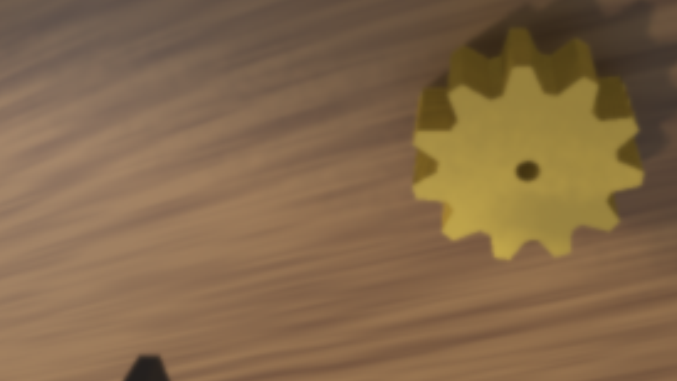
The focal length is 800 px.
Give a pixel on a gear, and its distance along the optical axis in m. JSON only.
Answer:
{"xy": [520, 129], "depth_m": 0.166}

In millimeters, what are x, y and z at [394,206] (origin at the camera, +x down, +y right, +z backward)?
(4, 14, -207)

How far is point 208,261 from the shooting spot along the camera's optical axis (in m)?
0.227

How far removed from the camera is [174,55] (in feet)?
0.620

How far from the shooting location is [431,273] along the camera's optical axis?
0.219 metres

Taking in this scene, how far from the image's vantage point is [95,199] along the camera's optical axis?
21.9 cm

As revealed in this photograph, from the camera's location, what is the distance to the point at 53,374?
270 mm

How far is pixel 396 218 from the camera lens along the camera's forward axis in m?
0.209

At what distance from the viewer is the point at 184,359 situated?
0.836ft

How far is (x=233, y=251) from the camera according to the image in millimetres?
223
